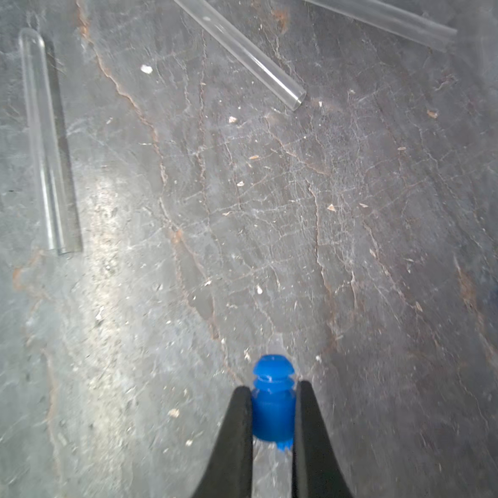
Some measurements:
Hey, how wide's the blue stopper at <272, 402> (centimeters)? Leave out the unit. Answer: 1.4
